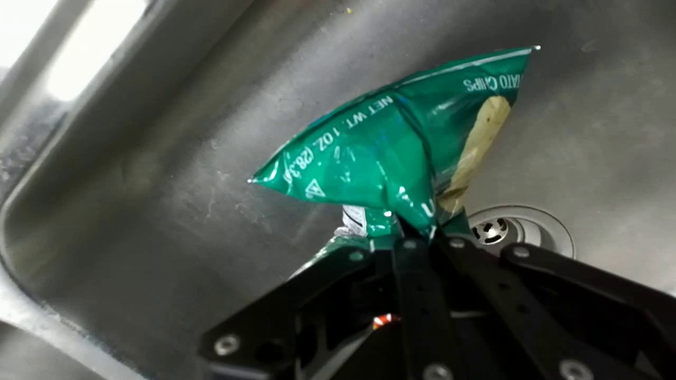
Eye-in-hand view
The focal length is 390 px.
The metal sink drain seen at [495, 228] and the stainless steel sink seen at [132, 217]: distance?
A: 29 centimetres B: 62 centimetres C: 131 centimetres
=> A
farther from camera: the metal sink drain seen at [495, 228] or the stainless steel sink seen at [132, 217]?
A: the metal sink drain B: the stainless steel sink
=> A
